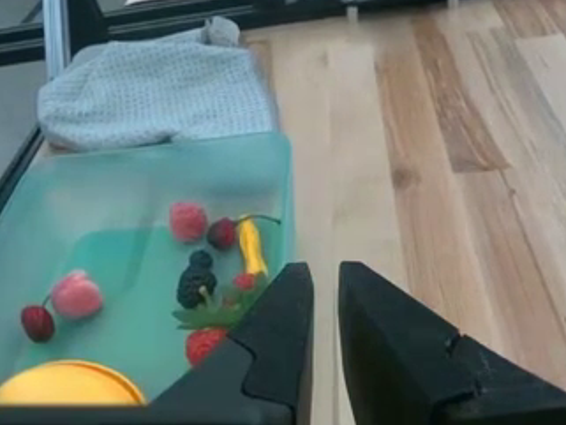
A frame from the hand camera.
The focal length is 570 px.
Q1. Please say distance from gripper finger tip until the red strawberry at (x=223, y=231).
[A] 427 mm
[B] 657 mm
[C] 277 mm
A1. C

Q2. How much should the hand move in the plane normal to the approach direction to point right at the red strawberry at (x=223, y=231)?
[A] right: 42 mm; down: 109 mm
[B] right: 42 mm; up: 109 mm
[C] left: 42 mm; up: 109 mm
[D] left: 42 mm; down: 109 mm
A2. D

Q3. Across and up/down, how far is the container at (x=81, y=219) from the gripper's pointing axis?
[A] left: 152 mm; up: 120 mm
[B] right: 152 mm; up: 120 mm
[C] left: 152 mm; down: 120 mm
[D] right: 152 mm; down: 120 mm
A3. C

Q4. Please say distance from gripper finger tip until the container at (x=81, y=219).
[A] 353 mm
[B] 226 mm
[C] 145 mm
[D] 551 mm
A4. A

